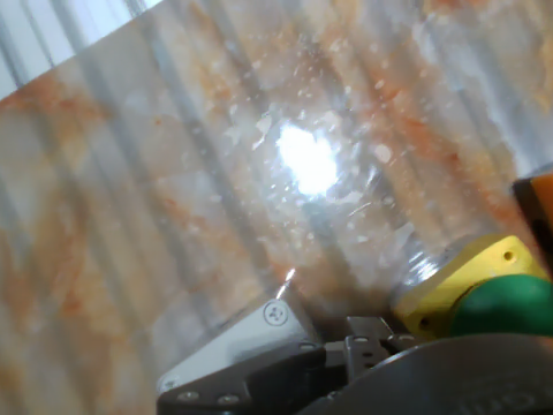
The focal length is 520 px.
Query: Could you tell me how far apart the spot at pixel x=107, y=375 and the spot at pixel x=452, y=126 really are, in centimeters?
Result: 27.0
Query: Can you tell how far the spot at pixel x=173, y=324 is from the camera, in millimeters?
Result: 335
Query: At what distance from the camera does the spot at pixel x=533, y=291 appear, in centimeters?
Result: 23.7
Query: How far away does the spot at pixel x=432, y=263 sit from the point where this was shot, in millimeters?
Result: 326
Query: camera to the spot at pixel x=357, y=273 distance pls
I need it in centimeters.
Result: 32.9
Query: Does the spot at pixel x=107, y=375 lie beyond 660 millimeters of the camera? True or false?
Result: False.
